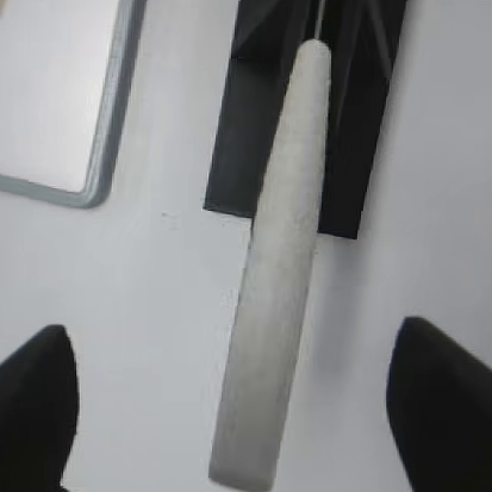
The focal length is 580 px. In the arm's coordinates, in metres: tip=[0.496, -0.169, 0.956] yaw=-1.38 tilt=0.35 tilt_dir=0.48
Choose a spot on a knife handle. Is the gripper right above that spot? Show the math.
Knife handle: pixel (279, 269)
Going straight down, the gripper lands at: (246, 326)
Gap right in the image: about 0.009 m
Gap up in the image: about 0.016 m
Image right, in the arm's axes = (cos(yaw), sin(yaw)) = (cos(-1.38), sin(-1.38)) = (0.190, -0.982)
Image up, in the arm's axes = (-sin(yaw), cos(yaw)) = (0.982, 0.190)
Move = gap right * image right + gap up * image up = 0.009 * (0.190, -0.982) + 0.016 * (0.982, 0.190) = (0.017, -0.006) m
New position = tip + move = (0.496, -0.169) + (0.017, -0.006) = (0.513, -0.175) m
Length of the move = sqrt(0.017^2 + (-0.006)^2) = 0.018 m
Lined up (within 0.02 m)? 0.018 < 0.02, so yes
